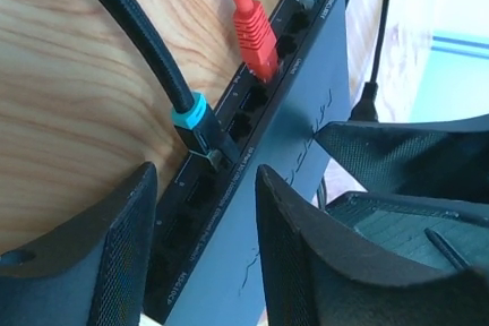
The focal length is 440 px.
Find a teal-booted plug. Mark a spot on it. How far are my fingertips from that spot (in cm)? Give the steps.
Where the fingertips would meet: at (203, 178), depth ≈ 14.9 cm
Teal-booted plug: at (197, 126), depth ≈ 13.9 cm
Ahead = object depth − fingertip depth = 13.9 − 14.9 = -1.0 cm
Right of the fingertips ≈ -0.2 cm
Down from the fingertips ≈ -1.8 cm
Distance = √(ahead² + right² + down²) = √((-1.0)² + (-0.2)² + (-1.8)²) = 2.1 cm
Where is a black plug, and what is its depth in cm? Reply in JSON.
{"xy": [363, 111], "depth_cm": 36.9}
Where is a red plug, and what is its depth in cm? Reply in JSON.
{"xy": [256, 34], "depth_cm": 15.8}
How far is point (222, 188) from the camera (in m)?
0.155
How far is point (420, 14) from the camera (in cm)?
58.0
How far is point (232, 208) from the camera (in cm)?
15.7
